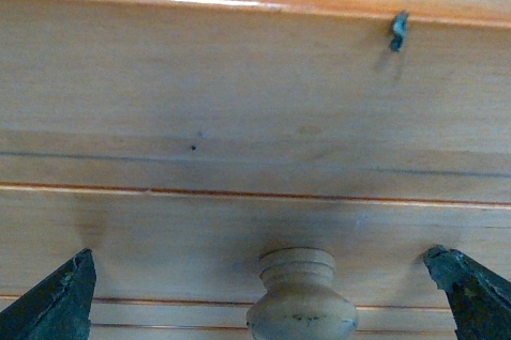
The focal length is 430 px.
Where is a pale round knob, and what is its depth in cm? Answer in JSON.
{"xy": [302, 317], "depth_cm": 9.0}
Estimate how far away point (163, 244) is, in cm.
9.6
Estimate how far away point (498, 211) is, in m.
0.087
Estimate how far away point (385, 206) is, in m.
0.084
